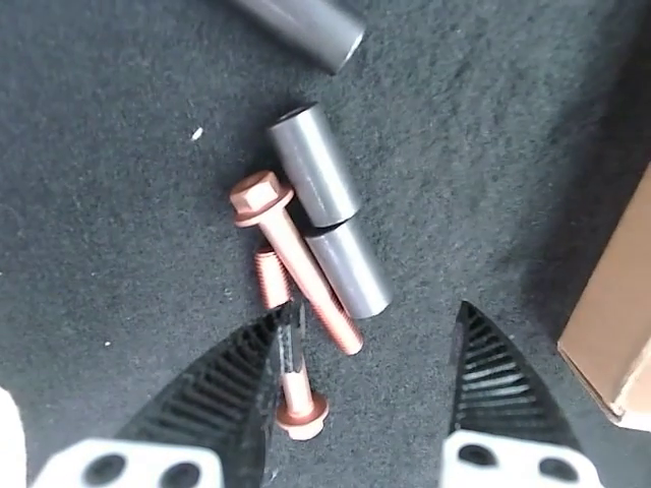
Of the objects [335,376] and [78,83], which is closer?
[78,83]

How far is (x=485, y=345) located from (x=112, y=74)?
12.7 cm

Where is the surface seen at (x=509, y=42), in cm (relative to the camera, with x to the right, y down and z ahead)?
(5.9, -6.1, 14.5)

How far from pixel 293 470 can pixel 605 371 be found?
5.18 inches

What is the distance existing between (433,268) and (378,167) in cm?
4.6

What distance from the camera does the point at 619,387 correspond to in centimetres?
15.3

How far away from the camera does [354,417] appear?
0.647 feet

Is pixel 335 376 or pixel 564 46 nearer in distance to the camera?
pixel 564 46

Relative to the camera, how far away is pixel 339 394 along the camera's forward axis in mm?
192

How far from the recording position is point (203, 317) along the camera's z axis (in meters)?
0.172

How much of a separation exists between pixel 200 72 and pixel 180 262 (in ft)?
0.211

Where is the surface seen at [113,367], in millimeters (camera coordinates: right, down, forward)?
(-78, 49, 175)

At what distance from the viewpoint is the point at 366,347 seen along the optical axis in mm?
184

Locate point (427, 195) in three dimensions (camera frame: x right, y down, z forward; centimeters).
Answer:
(3.8, -1.4, 16.3)

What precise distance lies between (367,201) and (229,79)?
60mm

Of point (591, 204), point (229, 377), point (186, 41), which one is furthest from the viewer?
point (591, 204)

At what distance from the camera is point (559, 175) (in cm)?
16.5

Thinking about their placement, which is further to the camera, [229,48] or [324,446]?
[324,446]

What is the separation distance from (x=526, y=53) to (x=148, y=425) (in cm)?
14.8

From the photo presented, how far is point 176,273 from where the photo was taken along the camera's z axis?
16.4 centimetres

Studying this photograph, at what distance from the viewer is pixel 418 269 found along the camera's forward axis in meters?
0.174

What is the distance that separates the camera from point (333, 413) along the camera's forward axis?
0.640 ft

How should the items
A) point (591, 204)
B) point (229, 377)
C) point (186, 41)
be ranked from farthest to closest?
point (591, 204) > point (186, 41) > point (229, 377)
